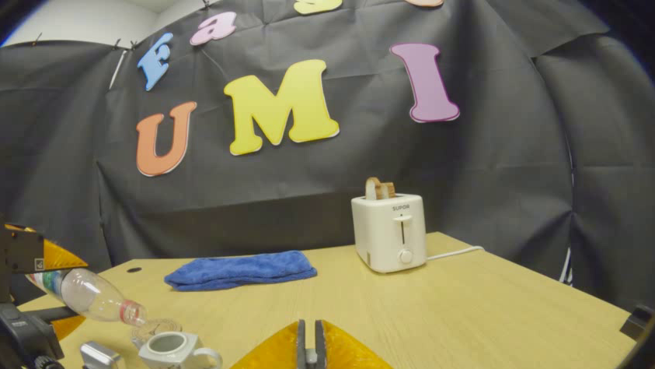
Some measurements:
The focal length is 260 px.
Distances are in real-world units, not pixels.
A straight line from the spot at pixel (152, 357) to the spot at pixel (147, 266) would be 70.8 centimeters long.
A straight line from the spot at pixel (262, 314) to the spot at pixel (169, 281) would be 27.0 centimeters long.
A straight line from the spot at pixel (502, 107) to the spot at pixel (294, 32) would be 78.4 centimeters long.
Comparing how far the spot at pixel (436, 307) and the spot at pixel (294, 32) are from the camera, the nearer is the spot at pixel (436, 307).
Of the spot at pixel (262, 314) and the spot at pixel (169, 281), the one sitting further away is the spot at pixel (169, 281).
